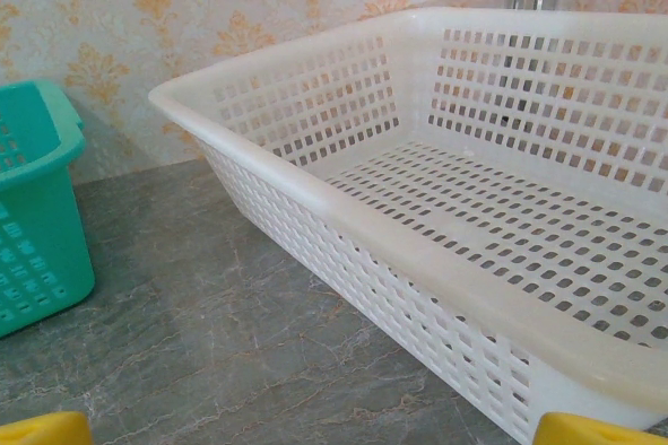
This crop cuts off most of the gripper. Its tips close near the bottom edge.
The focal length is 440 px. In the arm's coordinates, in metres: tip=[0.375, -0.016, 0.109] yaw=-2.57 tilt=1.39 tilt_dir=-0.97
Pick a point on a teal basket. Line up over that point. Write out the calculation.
Teal basket: pixel (18, 265)
Where the gripper would land: below the image
Error right in the image ≈ -0.178 m
Error up in the image ≈ 0.148 m
Image right, in the arm's axes = (cos(yaw), sin(yaw)) = (cos(-2.57), sin(-2.57)) = (-0.841, -0.541)
Image up, in the arm's axes = (-sin(yaw), cos(yaw)) = (0.541, -0.841)
Move = error right × image right + error up × image up = -0.178 × (-0.841, -0.541) + 0.148 × (0.541, -0.841) = (0.230, -0.028) m
Target = tip + move = (0.375, -0.016) + (0.230, -0.028) = (0.605, -0.044) m
Length of the move = √(0.230² + (-0.028)²) = 0.232 m
Lined up before the move (within 0.02 m)? 0.232 ≥ 0.02, so no
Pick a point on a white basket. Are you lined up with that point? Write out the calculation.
White basket: pixel (476, 151)
Where the gripper would land: below the image
Error right in the image ≈ 0.125 m
Error up in the image ≈ 0.298 m
Image right, in the arm's axes = (cos(yaw), sin(yaw)) = (cos(-2.57), sin(-2.57)) = (-0.841, -0.541)
Image up, in the arm's axes = (-sin(yaw), cos(yaw)) = (0.541, -0.841)
Move = error right × image right + error up × image up = 0.125 × (-0.841, -0.541) + 0.298 × (0.541, -0.841) = (0.056, -0.318) m
Target = tip + move = (0.375, -0.016) + (0.056, -0.318) = (0.431, -0.334) m
Length of the move = √(0.056² + (-0.318)²) = 0.323 m
Lined up (within 0.02 m)? 0.323 ≥ 0.02, so no
